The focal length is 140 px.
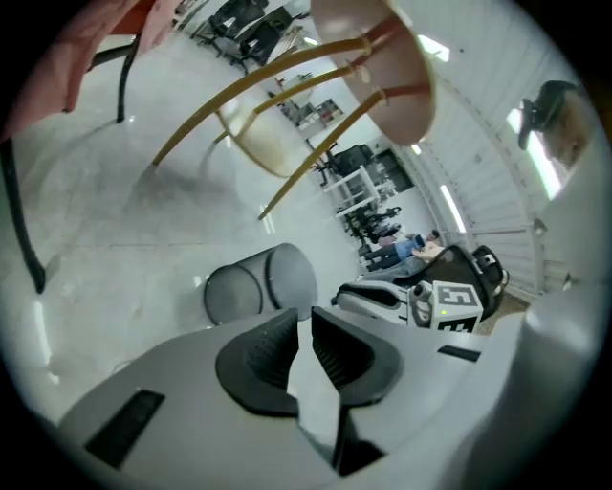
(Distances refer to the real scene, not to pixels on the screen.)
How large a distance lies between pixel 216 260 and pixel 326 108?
14.482 feet

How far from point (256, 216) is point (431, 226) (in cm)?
500.5

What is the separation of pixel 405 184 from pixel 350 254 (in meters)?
3.735

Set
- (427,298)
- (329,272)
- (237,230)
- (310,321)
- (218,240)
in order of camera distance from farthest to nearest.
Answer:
(329,272) > (310,321) > (237,230) > (218,240) > (427,298)

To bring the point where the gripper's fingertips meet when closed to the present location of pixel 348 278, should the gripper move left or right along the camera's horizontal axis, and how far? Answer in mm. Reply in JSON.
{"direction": "right", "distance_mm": 512}

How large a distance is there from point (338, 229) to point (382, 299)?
1992mm

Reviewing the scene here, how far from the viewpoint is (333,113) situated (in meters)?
2.891

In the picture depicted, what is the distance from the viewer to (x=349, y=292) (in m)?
0.192

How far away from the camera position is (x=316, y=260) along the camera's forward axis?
43.49 inches

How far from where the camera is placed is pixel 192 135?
49.4 centimetres

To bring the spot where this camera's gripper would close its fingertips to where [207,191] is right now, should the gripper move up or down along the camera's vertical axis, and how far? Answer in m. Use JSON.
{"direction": "up", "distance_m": 0.253}

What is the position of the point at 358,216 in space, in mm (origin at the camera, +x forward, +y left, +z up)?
(2559, -1000, 458)

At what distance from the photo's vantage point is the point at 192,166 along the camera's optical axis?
0.467 m

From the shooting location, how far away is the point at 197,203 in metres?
0.448

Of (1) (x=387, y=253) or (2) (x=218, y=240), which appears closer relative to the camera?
(2) (x=218, y=240)

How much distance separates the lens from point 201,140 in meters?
0.535

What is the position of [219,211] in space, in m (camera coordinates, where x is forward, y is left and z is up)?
(0.525, 0.339, 0.118)

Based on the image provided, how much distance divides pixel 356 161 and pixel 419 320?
2.748 metres

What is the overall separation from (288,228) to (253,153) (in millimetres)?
589

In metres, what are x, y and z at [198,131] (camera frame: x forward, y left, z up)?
(0.529, 0.540, 0.562)

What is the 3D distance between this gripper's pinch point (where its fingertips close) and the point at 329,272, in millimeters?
1151

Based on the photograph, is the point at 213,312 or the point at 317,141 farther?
the point at 317,141

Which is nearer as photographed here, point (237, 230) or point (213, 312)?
point (213, 312)

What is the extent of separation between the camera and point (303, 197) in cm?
141.6

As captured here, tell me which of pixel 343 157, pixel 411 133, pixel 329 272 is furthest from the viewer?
pixel 343 157

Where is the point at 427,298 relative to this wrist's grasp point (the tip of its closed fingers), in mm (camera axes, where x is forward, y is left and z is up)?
(42, -159, -23)

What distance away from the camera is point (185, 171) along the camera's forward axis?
430 millimetres
